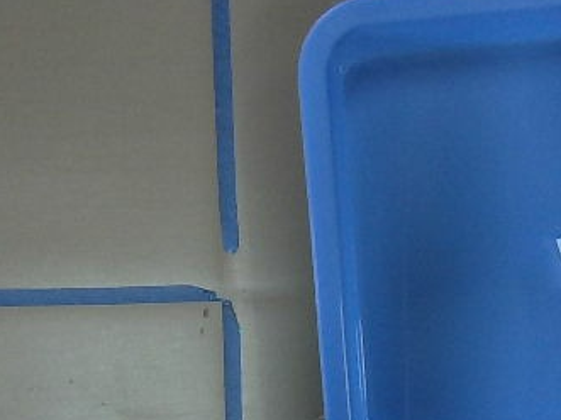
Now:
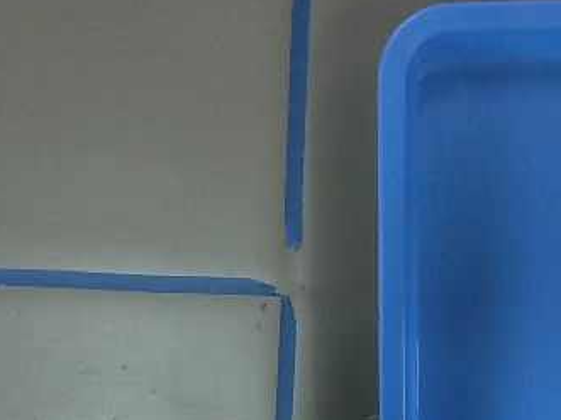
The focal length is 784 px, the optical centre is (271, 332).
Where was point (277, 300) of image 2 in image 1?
[218, 305]
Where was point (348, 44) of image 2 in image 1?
[270, 44]
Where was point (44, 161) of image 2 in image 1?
out of view
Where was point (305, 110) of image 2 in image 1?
[232, 113]
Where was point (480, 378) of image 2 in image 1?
[427, 370]
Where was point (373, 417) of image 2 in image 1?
[323, 416]
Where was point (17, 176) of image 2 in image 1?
out of view
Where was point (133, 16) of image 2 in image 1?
[53, 29]
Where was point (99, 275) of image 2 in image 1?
[38, 291]
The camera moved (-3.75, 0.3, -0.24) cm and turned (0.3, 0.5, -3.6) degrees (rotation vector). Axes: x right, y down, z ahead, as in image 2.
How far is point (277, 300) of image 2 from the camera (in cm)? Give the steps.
Match in image 1: (218, 305)
Lens distortion: small
Corrected for the turn = (218, 305) rotated by (-0.3, -0.5, 3.6) degrees = (213, 306)
Shift in x = 213 - 277 = -64 px
Pixels from centre = 213 - 271 = -58 px
Depth = (focal length * move right - pixels from centre * move ahead) / shift = (784 * (-3.75) - (-58) * (-0.24)) / (-64) = (-2940 - 13.92) / (-64) = -2953.92 / (-64) = 46.2 cm
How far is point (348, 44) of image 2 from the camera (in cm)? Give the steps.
Match in image 1: (270, 44)
Lens distortion: small
Corrected for the turn = (270, 44) rotated by (-0.3, -0.5, 3.6) degrees = (281, 49)
Shift in x = 281 - 348 = -67 px
Pixels from centre = 281 - 271 = 10 px
Depth = (focal length * move right - pixels from centre * move ahead) / shift = (784 * (-3.75) - 10 * (-0.24)) / (-67) = (-2940 - (-2.4)) / (-67) = -2937.6 / (-67) = 43.8 cm
